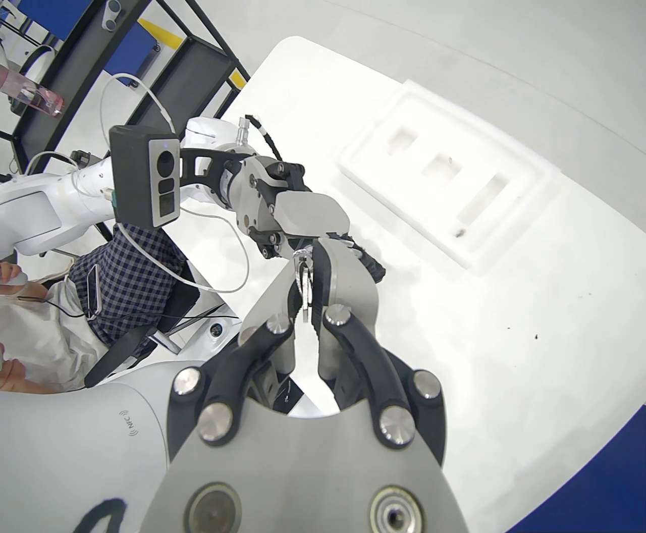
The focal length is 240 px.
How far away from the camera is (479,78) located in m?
1.004

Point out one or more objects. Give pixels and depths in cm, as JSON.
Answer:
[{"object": "white arm cover", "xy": [76, 443], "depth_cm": 23.7}]

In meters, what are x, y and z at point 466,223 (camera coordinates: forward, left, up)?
(0.395, -0.256, 0.052)

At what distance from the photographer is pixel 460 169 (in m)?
0.408

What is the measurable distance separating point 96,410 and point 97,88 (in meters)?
2.807

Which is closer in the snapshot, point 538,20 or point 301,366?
point 301,366

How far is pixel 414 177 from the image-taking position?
0.430 meters

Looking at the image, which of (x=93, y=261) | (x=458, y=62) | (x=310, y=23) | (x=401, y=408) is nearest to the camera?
(x=401, y=408)

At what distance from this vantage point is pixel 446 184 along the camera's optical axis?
41.3 centimetres

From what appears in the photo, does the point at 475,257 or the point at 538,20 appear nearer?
the point at 475,257

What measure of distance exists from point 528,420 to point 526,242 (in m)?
0.295

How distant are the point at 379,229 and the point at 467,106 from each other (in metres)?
0.976

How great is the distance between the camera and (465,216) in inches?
15.63

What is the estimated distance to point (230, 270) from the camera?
0.554 m

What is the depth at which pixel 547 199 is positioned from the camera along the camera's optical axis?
1.251 feet

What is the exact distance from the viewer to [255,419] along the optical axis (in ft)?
0.199

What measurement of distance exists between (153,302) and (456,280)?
0.786 metres

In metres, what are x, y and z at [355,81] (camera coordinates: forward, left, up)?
(0.509, -0.088, 0.375)
